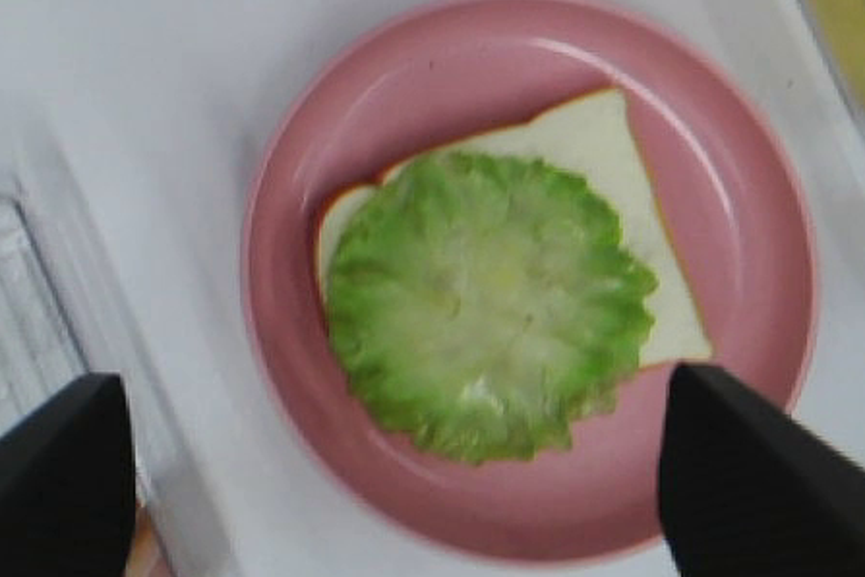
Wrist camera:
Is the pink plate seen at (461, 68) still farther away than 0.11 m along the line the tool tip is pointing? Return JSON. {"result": true}
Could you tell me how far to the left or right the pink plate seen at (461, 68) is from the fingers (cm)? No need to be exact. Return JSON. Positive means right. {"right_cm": 3}
